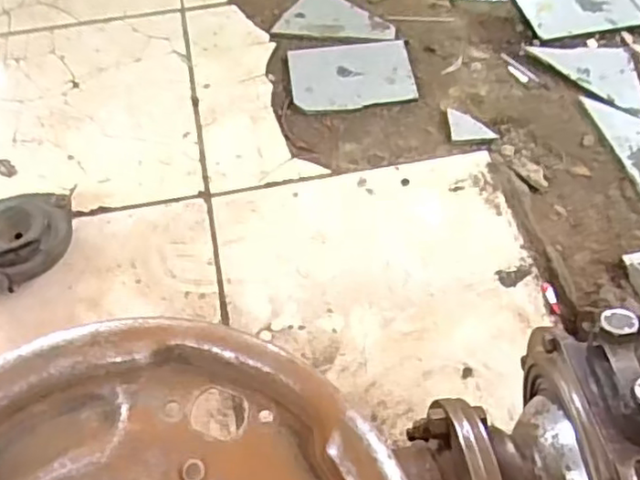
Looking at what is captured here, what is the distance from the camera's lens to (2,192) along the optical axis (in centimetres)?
87.9

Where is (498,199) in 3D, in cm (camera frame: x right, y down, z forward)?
(24.1, -5.5, 85.9)

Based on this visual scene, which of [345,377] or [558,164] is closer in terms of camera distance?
[345,377]

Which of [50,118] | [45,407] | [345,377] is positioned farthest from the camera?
[50,118]

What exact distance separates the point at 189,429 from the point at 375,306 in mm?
466

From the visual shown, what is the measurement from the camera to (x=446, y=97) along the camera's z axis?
96.1 centimetres

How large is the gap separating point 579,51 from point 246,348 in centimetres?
86.9

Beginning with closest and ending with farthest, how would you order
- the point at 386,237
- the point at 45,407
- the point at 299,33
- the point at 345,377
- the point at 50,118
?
the point at 45,407
the point at 345,377
the point at 386,237
the point at 50,118
the point at 299,33

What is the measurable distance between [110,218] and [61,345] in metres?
0.527

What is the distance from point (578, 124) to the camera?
92.7cm

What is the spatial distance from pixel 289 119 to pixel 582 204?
0.427 metres

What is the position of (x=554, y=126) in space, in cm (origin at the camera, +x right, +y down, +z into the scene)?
(34.3, -16.6, 93.4)

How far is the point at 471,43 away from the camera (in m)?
1.031

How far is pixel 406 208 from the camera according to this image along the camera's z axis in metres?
0.853

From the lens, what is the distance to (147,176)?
0.890 m

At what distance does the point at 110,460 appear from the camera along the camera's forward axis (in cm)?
33.2

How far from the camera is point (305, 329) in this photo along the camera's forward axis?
0.766 metres

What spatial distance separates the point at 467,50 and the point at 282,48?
297mm

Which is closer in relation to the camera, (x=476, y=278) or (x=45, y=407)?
(x=45, y=407)

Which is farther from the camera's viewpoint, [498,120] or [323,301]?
[498,120]

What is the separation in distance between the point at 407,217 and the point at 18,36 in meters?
0.709

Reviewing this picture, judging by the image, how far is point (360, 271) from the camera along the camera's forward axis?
807 mm

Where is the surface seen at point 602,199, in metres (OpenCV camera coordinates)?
(0.377, -0.054, 0.855)
